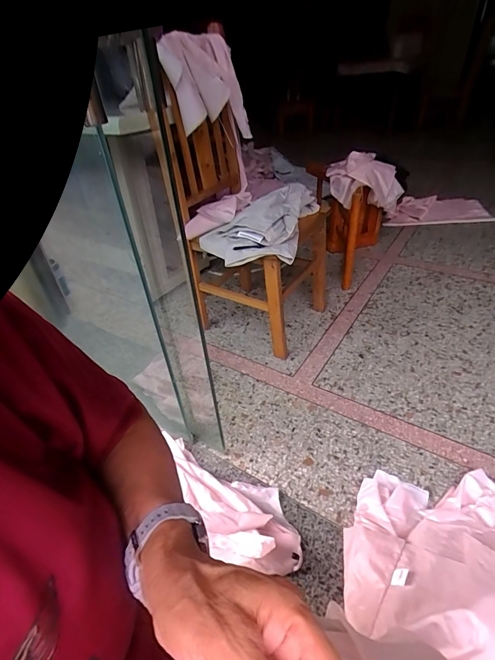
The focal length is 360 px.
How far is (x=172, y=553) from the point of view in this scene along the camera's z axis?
0.232 m

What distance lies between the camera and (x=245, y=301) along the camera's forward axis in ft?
3.814

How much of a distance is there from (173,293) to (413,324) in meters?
0.945

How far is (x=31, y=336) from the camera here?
0.261 meters

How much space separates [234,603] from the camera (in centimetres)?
19.7

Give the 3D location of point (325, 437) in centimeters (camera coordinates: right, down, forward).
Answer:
(21.5, 29.6, 98.5)

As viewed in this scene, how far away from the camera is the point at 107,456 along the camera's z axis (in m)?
0.316

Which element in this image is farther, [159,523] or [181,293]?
[181,293]

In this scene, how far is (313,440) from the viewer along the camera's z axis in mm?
981

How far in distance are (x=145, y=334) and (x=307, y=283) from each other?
0.701 meters

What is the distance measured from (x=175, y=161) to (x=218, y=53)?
0.320 metres

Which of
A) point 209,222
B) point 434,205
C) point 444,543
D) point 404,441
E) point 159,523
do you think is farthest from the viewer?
point 434,205

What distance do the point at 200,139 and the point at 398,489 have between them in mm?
1123

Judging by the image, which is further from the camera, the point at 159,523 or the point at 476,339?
the point at 476,339

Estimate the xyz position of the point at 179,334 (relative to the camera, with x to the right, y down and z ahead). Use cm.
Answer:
(-25.9, 1.7, 135.5)

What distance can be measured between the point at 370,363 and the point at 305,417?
307 mm

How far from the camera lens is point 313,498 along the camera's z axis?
2.825 feet

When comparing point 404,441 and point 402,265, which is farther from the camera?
point 402,265

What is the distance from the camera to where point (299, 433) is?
1.000 meters

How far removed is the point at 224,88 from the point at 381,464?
1135 millimetres

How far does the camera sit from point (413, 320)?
4.302 ft

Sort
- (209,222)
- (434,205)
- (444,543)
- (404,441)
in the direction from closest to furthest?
(444,543)
(404,441)
(209,222)
(434,205)

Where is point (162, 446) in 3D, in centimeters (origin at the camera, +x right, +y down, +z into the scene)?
(-8.2, 11.3, 34.8)
